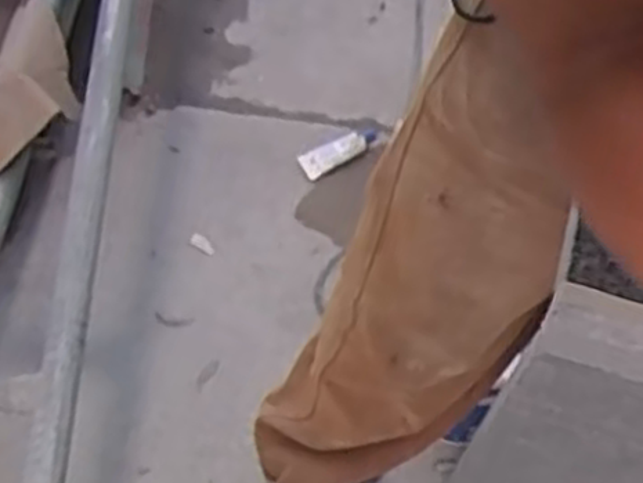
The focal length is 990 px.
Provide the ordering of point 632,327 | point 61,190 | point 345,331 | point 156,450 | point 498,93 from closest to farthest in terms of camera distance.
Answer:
point 632,327 → point 498,93 → point 345,331 → point 156,450 → point 61,190

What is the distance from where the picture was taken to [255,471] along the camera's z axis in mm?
1097

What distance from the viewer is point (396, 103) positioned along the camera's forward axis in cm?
138.6

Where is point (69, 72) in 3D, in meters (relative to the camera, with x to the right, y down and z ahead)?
(-0.320, -0.214, 1.242)

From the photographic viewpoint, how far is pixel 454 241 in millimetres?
634

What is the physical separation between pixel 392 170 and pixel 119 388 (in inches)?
24.34

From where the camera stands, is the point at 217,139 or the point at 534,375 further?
the point at 217,139

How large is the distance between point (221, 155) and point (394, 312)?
2.189 ft

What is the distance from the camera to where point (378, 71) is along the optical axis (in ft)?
4.642

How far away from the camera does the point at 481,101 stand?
0.556m

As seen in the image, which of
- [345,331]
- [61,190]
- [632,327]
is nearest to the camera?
[632,327]

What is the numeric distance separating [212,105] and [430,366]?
2.468 feet

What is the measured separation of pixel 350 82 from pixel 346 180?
180 mm

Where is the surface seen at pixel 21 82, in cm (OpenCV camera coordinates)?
(-35.4, -18.8, 115.1)

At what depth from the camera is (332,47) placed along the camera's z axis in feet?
4.685

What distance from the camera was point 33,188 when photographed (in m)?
1.236

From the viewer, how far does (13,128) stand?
3.854 ft

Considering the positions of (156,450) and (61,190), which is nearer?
(156,450)

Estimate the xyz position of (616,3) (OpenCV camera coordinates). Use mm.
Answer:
(86, -70, 302)

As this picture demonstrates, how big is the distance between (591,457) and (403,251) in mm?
187

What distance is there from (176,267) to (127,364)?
14.3 centimetres

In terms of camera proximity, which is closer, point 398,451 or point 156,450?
point 398,451

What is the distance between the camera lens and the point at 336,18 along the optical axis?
1452 mm
